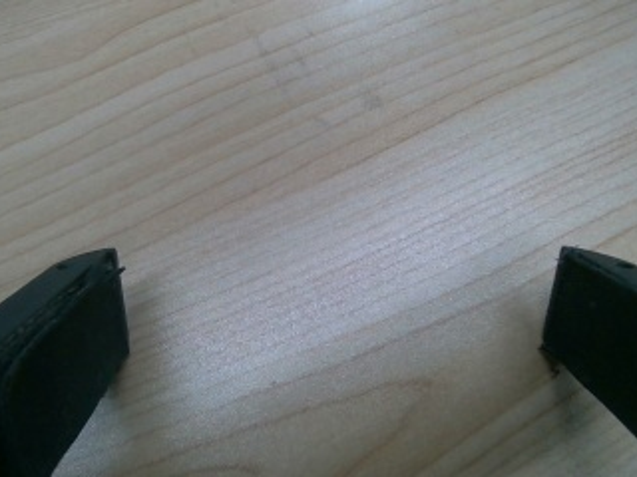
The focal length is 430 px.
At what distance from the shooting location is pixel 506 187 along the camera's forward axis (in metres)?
0.115

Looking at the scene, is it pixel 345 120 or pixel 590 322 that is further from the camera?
pixel 345 120

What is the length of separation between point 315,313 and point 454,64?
8.5cm

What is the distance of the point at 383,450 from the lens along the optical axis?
0.293ft

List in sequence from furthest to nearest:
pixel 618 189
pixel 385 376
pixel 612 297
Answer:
pixel 618 189
pixel 385 376
pixel 612 297

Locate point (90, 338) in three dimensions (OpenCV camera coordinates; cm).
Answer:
(-3.9, 1.7, 7.0)

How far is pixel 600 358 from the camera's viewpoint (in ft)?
0.254

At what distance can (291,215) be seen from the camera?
0.357 feet

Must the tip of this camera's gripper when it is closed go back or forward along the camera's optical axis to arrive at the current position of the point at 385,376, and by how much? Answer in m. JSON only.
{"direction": "back", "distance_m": 0.019}

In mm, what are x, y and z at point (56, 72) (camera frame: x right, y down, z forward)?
(-78, -49, 122)

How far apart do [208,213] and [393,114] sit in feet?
0.191

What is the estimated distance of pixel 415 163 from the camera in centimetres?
11.6

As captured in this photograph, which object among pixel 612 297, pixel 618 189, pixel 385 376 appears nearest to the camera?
pixel 612 297

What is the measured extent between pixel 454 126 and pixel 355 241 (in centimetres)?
4.5

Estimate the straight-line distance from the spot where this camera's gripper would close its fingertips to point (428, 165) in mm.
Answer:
38

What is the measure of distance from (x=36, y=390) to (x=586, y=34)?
16.7 cm

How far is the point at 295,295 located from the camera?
0.101 meters

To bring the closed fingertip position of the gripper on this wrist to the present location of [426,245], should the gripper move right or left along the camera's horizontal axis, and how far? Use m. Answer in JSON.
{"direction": "right", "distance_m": 0.025}

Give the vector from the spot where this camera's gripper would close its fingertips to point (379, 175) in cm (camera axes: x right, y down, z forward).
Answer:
(1.4, -2.4, 0.0)

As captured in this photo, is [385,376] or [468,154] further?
[468,154]

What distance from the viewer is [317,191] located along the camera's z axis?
112mm

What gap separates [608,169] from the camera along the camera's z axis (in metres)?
0.118

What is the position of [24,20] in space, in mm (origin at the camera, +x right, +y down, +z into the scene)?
(-93, -69, 129)

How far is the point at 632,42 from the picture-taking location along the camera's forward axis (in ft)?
0.447

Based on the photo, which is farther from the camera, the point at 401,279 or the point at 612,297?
the point at 401,279

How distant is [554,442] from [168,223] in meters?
0.099

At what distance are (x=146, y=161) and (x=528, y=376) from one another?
10.6 centimetres
